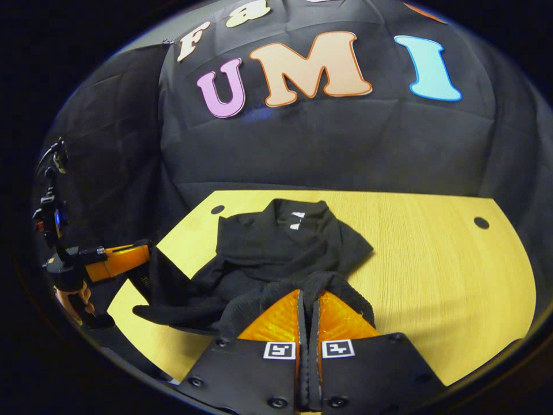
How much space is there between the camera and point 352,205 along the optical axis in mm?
482

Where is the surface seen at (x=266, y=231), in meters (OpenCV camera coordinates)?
(-0.021, 0.060, 0.419)

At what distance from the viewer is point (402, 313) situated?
0.187 metres

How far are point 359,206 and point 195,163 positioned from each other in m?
0.822

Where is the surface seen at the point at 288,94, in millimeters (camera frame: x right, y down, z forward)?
(24, -423, 521)

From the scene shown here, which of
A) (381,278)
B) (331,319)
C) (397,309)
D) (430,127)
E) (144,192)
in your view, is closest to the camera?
(331,319)

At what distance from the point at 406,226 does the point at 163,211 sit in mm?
1182

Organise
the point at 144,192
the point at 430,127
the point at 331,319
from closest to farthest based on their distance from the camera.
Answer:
1. the point at 331,319
2. the point at 430,127
3. the point at 144,192

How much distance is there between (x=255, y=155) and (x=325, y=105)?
347mm

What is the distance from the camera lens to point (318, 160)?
619mm

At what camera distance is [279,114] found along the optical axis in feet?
1.920

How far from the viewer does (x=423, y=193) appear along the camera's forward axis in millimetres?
476

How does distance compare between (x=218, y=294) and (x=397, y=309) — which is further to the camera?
(x=218, y=294)

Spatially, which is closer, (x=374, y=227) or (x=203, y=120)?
(x=374, y=227)

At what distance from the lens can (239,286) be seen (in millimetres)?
298

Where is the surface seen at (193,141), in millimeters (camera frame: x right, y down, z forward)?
(-413, -372, 823)

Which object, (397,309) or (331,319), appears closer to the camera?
(331,319)

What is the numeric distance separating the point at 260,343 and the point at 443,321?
0.284 meters

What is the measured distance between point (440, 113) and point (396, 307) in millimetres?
568

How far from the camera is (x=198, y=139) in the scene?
80.5cm

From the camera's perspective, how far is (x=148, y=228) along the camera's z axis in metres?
0.869

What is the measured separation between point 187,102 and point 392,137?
87.0cm

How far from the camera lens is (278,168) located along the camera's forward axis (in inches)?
28.01
